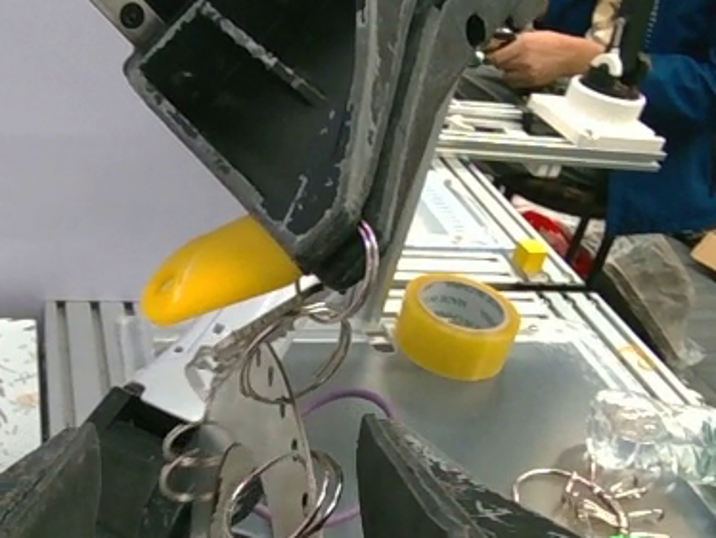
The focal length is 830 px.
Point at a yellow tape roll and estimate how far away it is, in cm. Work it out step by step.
Location: (456, 320)
Edges: (402, 308), (510, 347)
Size in pixels = √((510 - 402)² + (347 - 308)²) = 115 px
Physical size ≈ 10.0 cm
Distance from the camera = focal length × physical size / size in pixels = 830 × 10.0 / 115 = 72.2 cm
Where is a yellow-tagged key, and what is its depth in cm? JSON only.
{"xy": [230, 267], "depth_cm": 16.3}
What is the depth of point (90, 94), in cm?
63.7
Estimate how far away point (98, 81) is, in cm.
63.1
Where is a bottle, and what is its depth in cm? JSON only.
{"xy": [703, 445], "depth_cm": 64.8}
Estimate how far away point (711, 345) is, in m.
2.496
